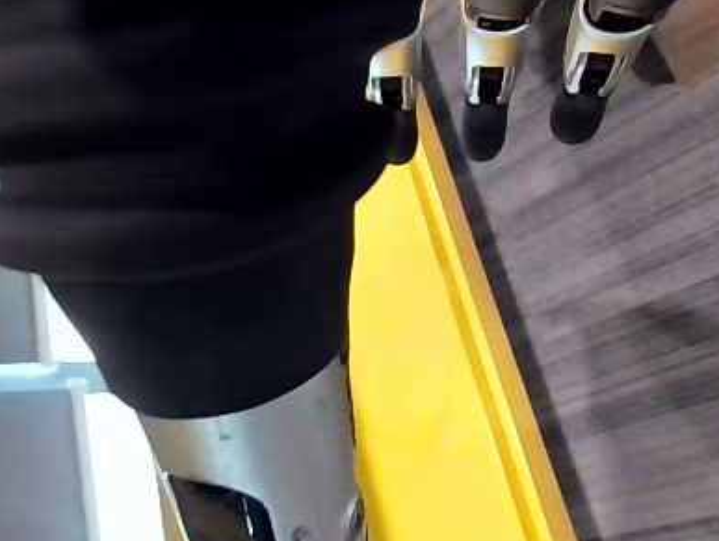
How far back is pixel (651,238) relative to pixel (169,402), as seen by the camera?
A: 36.4 cm
B: 25.4 cm
C: 52.0 cm
Answer:
C
Can you tell how far the grey wood-look floor near (710,279) is from the camera?
A: 94.2 cm
B: 54.9 cm
Answer:
B
From the viewpoint of this shot, is pixel (615,525) under 30 cm away?
A: No
B: Yes
Answer:
A
Let me know the depth of pixel (318,95).
A: 3.1 cm
B: 5.5 cm
C: 9.6 cm
Answer:
B
How far away from the viewer does pixel (673,192) sit?
A: 58.2 cm
B: 28.8 cm
C: 14.3 cm
Answer:
A
What's the range from the camera to pixel (318,422)?
A: 7.4 cm
B: 11.3 cm
C: 4.8 cm
D: 3.1 cm
Answer:
A
What distance is pixel (153,395) from the camera at?
A: 11.0 cm
B: 6.7 cm
Answer:
B
